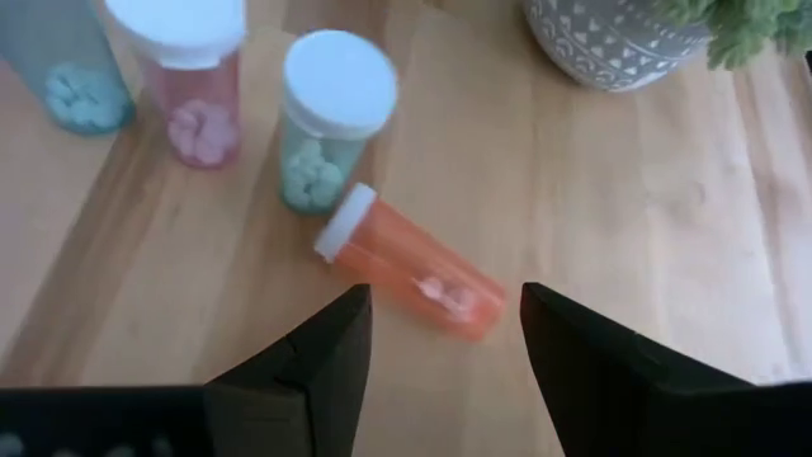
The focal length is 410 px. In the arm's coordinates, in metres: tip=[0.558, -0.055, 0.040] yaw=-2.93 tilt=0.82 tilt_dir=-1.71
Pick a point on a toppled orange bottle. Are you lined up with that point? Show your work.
Toppled orange bottle: at (412, 265)
Going straight down, the gripper lands at: (405, 323)
Offset right in the picture ≈ -0.002 m
Offset up in the picture ≈ 0.018 m
Picture right, in the arm's axes = (cos(yaw), sin(yaw)) = (cos(-2.93), sin(-2.93)) = (-0.978, -0.210)
Picture up, in the arm's axes = (-sin(yaw), cos(yaw)) = (0.210, -0.978)
Move = offset right × picture right + offset up × picture up = -0.002 × (-0.978, -0.210) + 0.018 × (0.210, -0.978) = (0.006, -0.017) m
New position = tip + move = (0.558, -0.055) + (0.006, -0.017) = (0.564, -0.072) m
Distance to move = √(0.006² + (-0.017)²) = 0.018 m
Lined up (within 0.02 m)? 0.018 < 0.02, so yes
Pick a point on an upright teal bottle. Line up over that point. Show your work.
Upright teal bottle: at (322, 121)
Going straight down, the gripper lands at: (405, 323)
Offset right in the picture ≈ -0.041 m
Offset up in the picture ≈ 0.031 m
Picture right, in the arm's axes = (cos(yaw), sin(yaw)) = (cos(-2.93), sin(-2.93)) = (-0.978, -0.210)
Picture up, in the arm's axes = (-sin(yaw), cos(yaw)) = (0.210, -0.978)
Move = offset right × picture right + offset up × picture up = -0.041 × (-0.978, -0.210) + 0.031 × (0.210, -0.978) = (0.047, -0.022) m
New position = tip + move = (0.558, -0.055) + (0.047, -0.022) = (0.605, -0.077) m
Distance to move = √(0.047² + (-0.022)²) = 0.052 m
Lined up before the move (within 0.02 m)? 0.052 ≥ 0.02, so no
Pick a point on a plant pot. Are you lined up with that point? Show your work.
Plant pot: at (609, 37)
Going straight down, the gripper lands at: (405, 323)
Offset right in the picture ≈ 0.075 m
Offset up in the picture ≈ 0.120 m
Picture right, in the arm's axes = (cos(yaw), sin(yaw)) = (cos(-2.93), sin(-2.93)) = (-0.978, -0.210)
Picture up, in the arm's axes = (-sin(yaw), cos(yaw)) = (0.210, -0.978)
Move = offset right × picture right + offset up × picture up = 0.075 × (-0.978, -0.210) + 0.120 × (0.210, -0.978) = (-0.048, -0.133) m
New position = tip + move = (0.558, -0.055) + (-0.048, -0.133) = (0.510, -0.188) m
Distance to move = √((-0.048)² + (-0.133)²) = 0.141 m
Lined up (within 0.02 m)? 0.141 ≥ 0.02, so no
